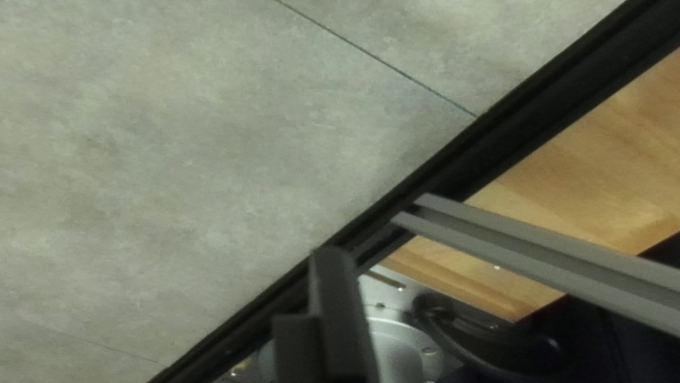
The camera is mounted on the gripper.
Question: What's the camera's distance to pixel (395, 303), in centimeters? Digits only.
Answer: 51.0

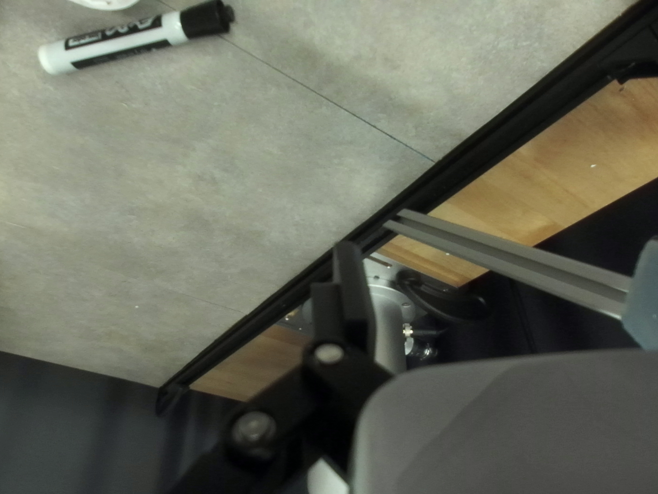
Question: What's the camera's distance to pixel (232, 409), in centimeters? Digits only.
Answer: 86.1

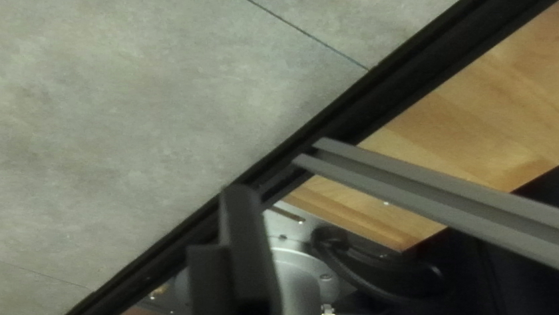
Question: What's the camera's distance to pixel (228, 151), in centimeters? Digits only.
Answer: 42.8

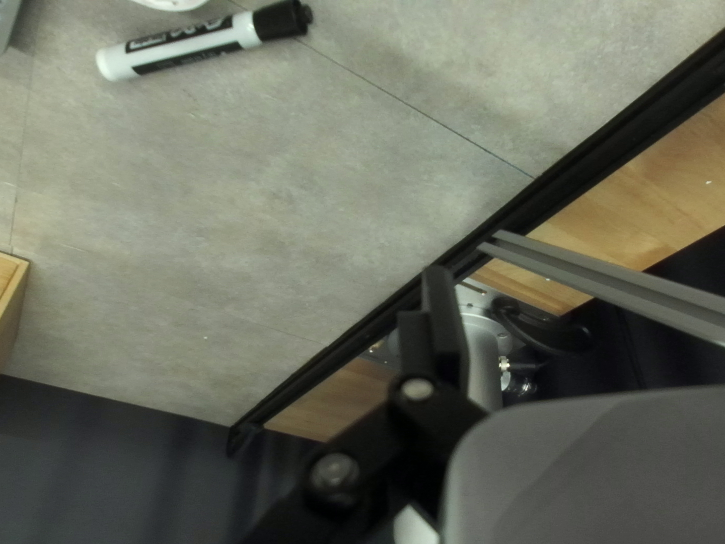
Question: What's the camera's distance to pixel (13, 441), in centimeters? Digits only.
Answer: 72.4

